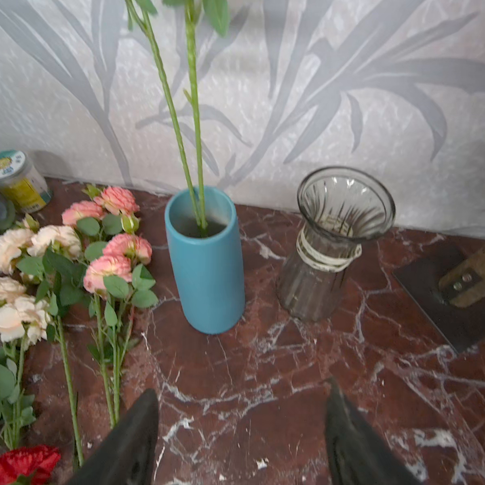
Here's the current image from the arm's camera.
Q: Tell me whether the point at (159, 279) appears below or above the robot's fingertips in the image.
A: Above
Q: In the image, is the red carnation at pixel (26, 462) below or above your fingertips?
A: Below
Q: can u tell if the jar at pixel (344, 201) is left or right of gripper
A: Right
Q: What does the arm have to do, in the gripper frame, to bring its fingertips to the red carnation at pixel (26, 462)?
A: 9.3 inches to the left, 9.7 inches down, 4.1 inches forward
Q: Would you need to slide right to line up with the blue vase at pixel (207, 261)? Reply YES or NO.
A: NO
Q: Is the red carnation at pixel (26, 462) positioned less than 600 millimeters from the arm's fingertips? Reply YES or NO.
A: YES
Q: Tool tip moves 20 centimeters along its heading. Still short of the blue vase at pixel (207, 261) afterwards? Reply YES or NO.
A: NO
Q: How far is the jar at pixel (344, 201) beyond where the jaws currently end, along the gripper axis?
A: 9.7 inches
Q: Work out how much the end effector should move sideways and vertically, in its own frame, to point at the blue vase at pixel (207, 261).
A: 1.3 inches to the left, 1.8 inches down
